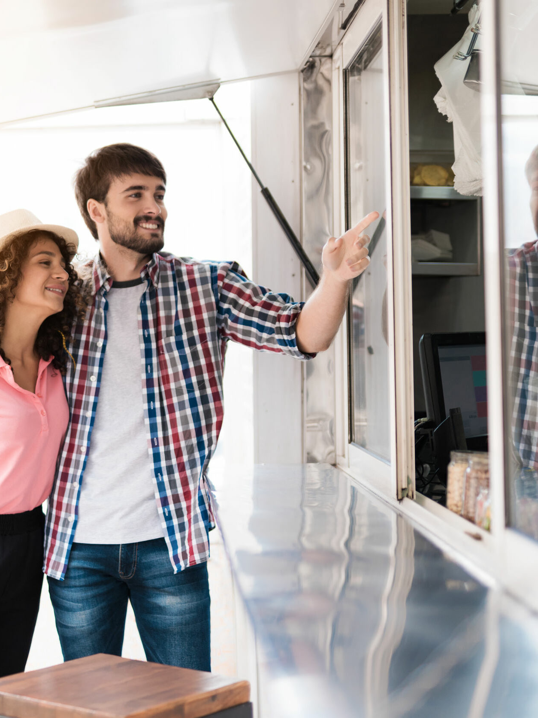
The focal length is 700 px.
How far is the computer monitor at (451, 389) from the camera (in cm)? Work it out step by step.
Opposite edges: (465, 332), (468, 449)
Actual size ≈ 32.7 cm
Apparent size = √((468 − 465)² + (449 − 332)²) = 117 px
Depth = focal length × actual size / apparent size = 700 × 32.7 / 117 = 195.6 cm
